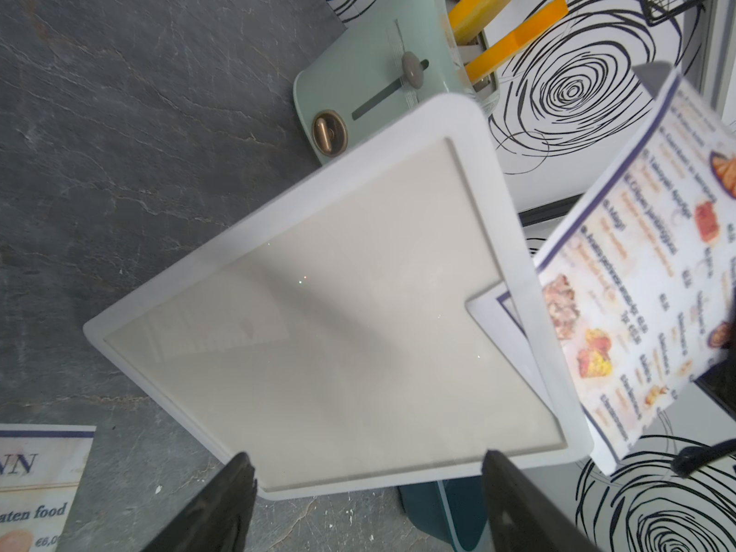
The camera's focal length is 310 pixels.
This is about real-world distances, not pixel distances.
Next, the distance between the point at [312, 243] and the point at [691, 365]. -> 19.4cm
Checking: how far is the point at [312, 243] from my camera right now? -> 11.4cm
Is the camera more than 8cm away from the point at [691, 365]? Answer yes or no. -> yes
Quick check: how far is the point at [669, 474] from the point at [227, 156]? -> 76.6cm
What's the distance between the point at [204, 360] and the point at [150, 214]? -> 11.5cm
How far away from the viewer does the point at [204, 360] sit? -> 15.5cm
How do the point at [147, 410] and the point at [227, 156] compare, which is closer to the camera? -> the point at [147, 410]
